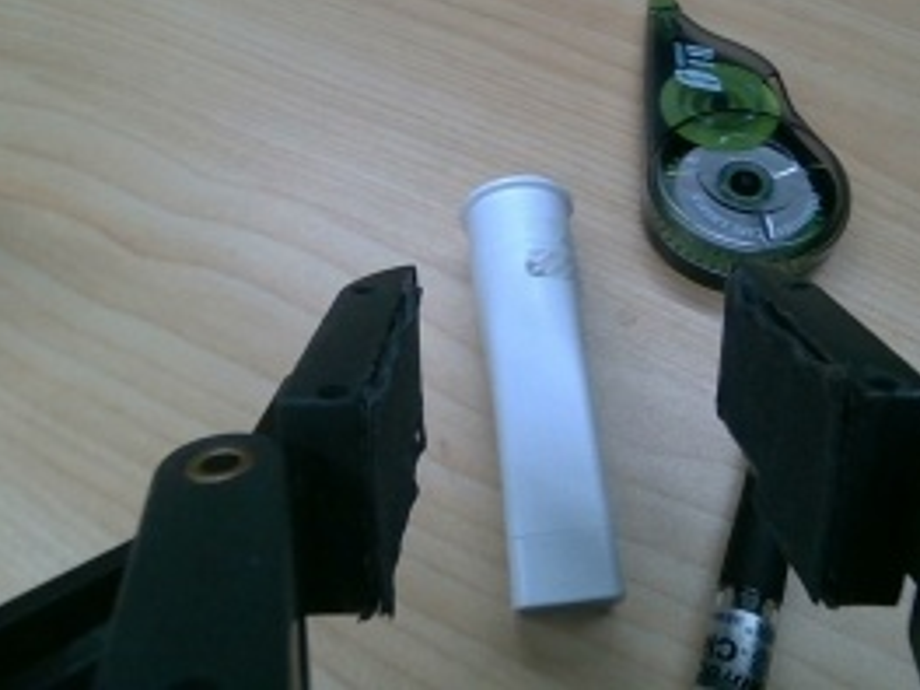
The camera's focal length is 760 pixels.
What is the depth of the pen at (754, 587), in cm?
12.7
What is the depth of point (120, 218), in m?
0.198
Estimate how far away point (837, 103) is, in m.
0.216
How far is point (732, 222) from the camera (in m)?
0.175
